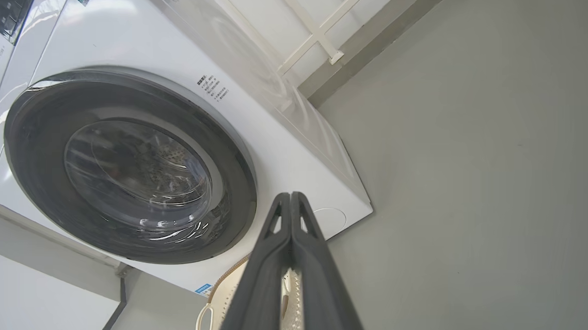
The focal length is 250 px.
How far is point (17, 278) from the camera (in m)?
1.323
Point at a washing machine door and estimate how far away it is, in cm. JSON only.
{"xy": [234, 190], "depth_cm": 47.0}
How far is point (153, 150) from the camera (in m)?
0.510
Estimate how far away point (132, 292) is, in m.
1.575
